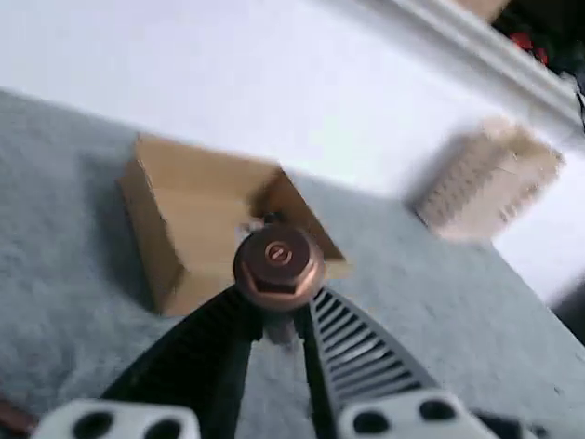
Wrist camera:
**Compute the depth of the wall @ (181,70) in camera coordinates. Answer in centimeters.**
It's about 44.0 centimetres away.

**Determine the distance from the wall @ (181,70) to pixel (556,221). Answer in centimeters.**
The distance is about 80.3 centimetres.

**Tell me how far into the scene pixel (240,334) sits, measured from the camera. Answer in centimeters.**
Somewhere near 10.3 centimetres.

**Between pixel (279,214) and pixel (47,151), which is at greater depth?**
Pixel (279,214).

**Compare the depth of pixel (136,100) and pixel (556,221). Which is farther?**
That's pixel (556,221).

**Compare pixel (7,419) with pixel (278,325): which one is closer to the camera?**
Going with pixel (278,325).

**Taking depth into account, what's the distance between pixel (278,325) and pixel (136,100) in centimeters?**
About 40.2 centimetres.

